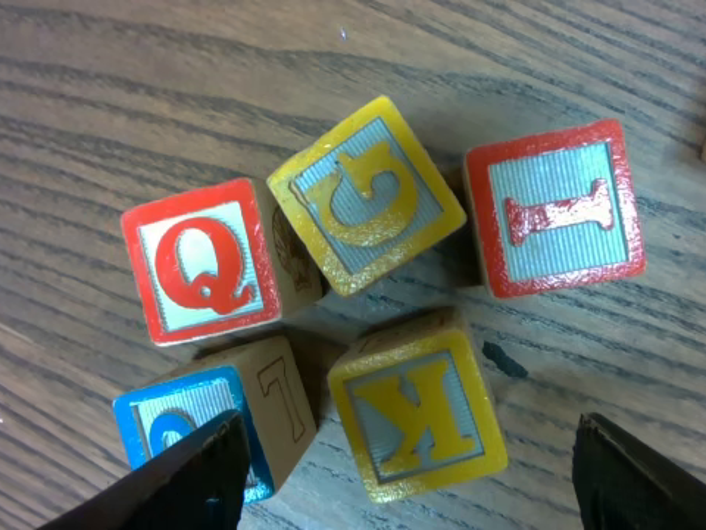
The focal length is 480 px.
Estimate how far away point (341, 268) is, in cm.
9.2
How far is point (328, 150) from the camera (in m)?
0.092
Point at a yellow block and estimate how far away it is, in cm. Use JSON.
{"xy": [362, 192], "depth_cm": 9.1}
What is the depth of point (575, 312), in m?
0.119
